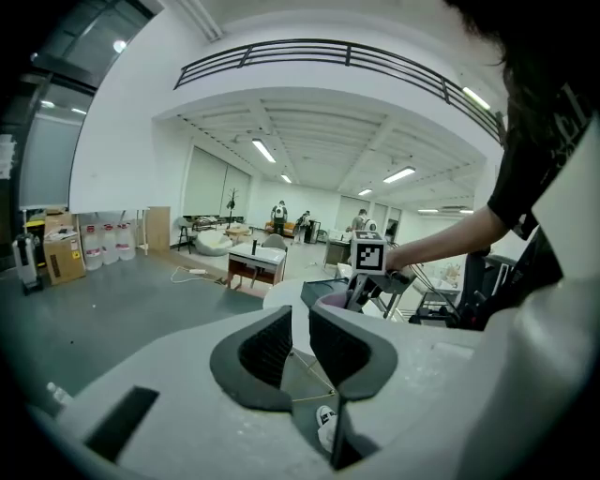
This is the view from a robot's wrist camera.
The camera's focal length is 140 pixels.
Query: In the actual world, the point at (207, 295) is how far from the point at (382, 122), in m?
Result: 3.212 m
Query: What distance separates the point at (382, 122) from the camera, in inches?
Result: 62.4 in
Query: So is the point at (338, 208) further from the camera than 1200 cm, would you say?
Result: No
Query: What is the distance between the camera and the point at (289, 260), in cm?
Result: 377.4 cm
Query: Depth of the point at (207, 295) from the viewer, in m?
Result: 1.284 m
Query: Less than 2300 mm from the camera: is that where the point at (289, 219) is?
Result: No
